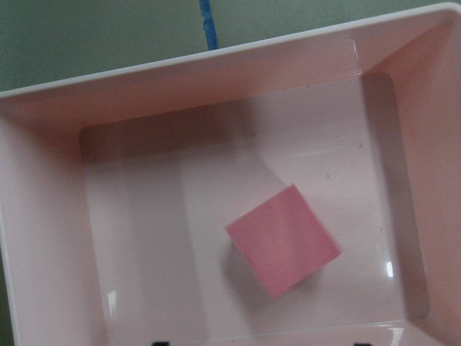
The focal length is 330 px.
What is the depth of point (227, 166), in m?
0.313
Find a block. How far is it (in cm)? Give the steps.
Location: (285, 245)
Edge pixels: (259, 205), (306, 276)
Span in pixels = sqrt((306 - 259)**2 + (276 - 205)**2) = 85 px
Real span ~ 6.2 cm
Distance from the camera = focal length * real span / span in pixels = 330 * 6.2 / 85 = 24.1 cm
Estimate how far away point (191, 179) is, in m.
0.317
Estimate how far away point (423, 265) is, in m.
0.293
